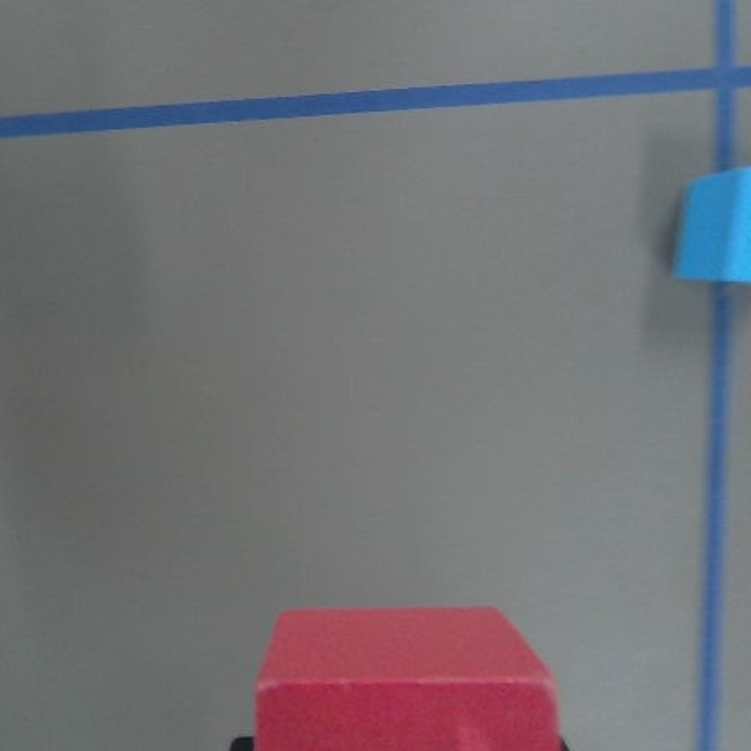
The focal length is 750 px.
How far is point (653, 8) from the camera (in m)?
0.365
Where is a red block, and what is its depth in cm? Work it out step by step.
Position in the image: (377, 678)
Edge pixels: (258, 679), (552, 679)
Apparent size = 552 - 258 = 294 px
True size: about 5.1 cm
Distance = focal length * true size / apparent size = 750 * 5.1 / 294 = 13.0 cm
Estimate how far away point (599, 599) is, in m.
0.404
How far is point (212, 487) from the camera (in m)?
0.392
